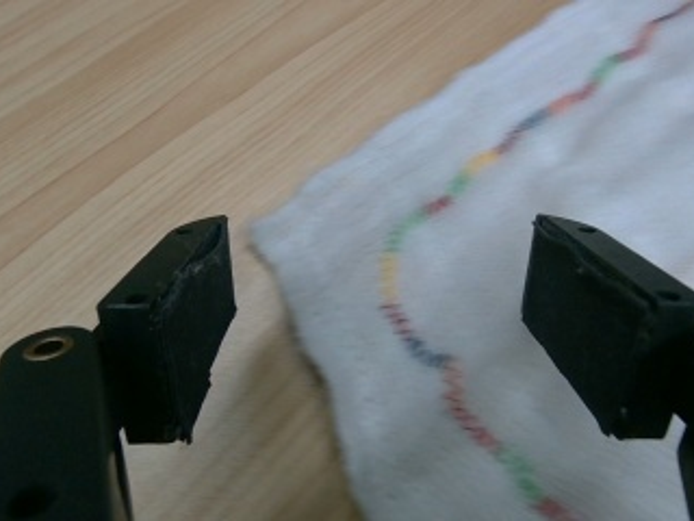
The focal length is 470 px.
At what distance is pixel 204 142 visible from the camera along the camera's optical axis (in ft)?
0.464

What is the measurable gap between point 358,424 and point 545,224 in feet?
0.195

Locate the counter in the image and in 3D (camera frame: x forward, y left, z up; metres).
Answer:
(85, 131), at (0.144, 0.080, 0.040)

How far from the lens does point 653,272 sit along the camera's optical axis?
0.072 m

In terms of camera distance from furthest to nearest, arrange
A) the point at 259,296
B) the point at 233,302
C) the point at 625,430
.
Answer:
the point at 259,296 → the point at 233,302 → the point at 625,430

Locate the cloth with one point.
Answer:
[584,218]

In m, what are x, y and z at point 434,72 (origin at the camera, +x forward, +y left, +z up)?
(0.153, -0.029, 0.061)

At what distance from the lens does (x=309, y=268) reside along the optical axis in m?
0.124

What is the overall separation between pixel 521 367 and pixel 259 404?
0.063 m

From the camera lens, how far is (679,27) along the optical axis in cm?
16.2

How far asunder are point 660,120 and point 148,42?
0.554 feet

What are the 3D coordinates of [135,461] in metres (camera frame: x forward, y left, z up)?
(0.104, 0.047, -0.045)

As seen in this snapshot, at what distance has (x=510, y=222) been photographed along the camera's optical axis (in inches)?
5.10

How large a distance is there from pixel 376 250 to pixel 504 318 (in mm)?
37

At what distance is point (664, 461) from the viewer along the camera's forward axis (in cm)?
10.4

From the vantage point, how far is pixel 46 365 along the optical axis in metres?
0.062

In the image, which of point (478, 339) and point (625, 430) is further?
point (478, 339)

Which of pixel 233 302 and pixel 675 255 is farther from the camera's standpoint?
pixel 675 255

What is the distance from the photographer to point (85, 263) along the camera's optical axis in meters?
0.125
